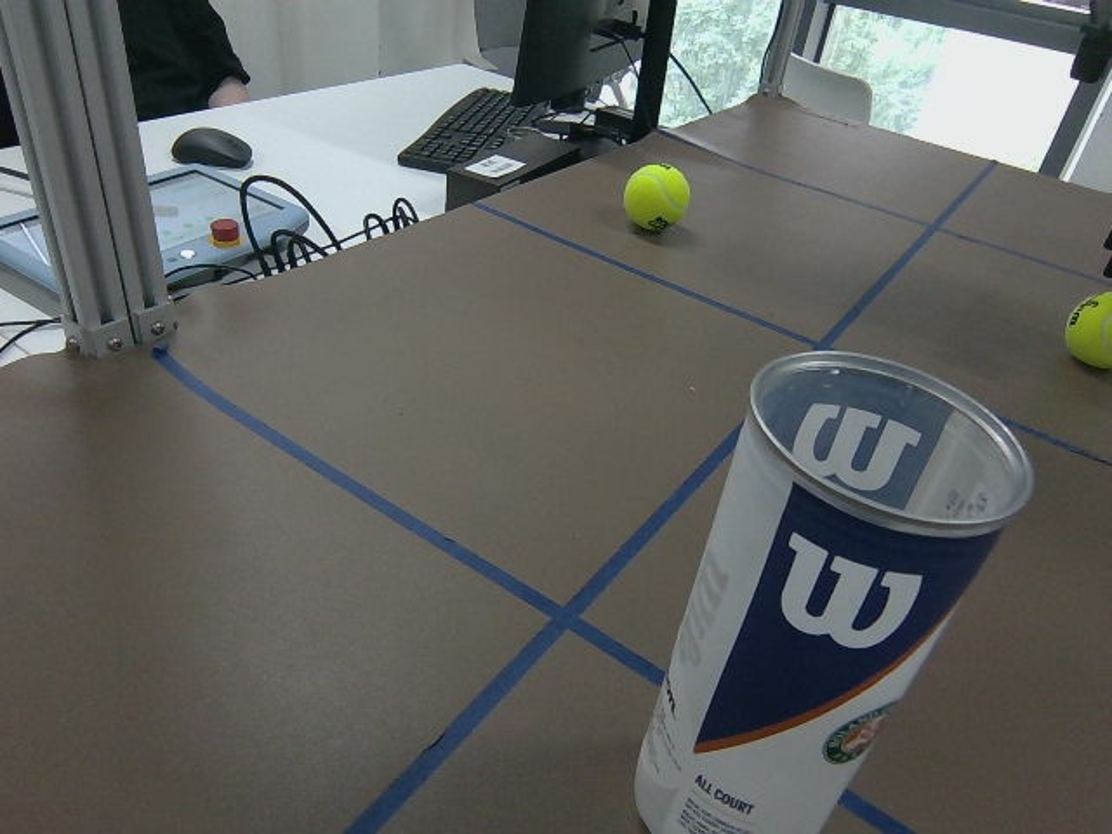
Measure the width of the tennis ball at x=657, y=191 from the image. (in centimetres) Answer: Approx. 6.6cm
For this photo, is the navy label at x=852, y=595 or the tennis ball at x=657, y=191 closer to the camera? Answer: The navy label
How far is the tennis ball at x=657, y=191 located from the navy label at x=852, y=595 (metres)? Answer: Approx. 0.672m
